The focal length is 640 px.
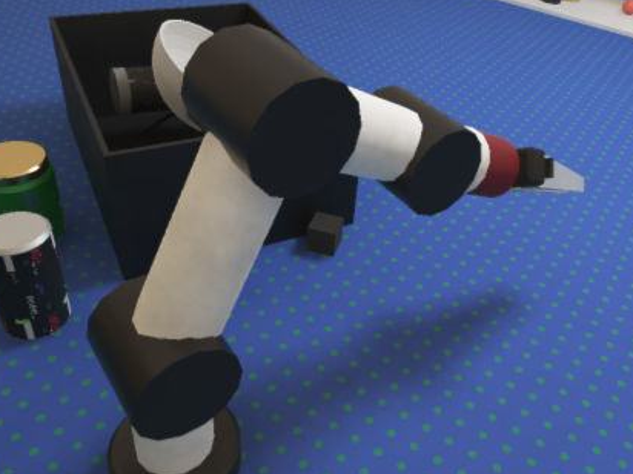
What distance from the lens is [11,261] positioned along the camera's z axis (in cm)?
62.7

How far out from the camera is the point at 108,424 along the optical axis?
62.3 cm

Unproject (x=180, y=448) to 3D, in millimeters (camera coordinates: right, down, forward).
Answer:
(-105, 166, 526)

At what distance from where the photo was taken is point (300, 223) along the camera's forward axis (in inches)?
32.91

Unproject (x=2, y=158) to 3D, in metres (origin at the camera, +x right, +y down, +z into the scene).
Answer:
(-0.355, -0.090, 0.763)

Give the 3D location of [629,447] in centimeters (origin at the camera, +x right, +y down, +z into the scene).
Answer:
(30.8, 20.7, 61.9)

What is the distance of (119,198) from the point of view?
70.2cm

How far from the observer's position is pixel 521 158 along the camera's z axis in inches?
24.13

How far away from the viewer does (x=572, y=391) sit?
2.196 ft

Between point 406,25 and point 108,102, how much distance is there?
29.78 inches

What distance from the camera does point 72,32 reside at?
964 millimetres

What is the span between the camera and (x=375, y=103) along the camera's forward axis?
47.5cm

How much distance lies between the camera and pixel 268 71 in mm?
381
